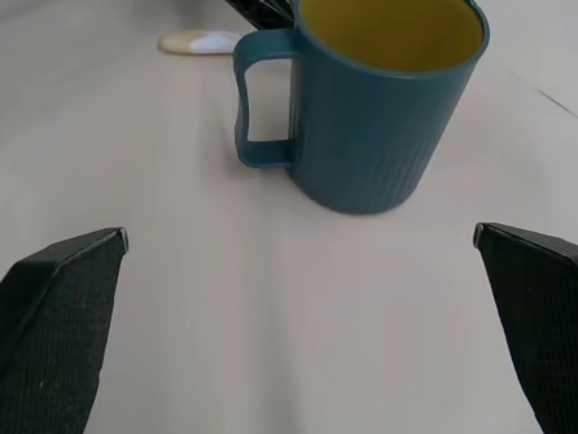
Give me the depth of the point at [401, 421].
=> around 20.5 centimeters
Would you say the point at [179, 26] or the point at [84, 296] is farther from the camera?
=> the point at [179, 26]
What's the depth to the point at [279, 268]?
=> around 24.3 centimeters
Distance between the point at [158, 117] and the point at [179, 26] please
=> around 8.4 centimeters
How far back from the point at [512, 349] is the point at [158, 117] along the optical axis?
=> around 19.8 centimeters
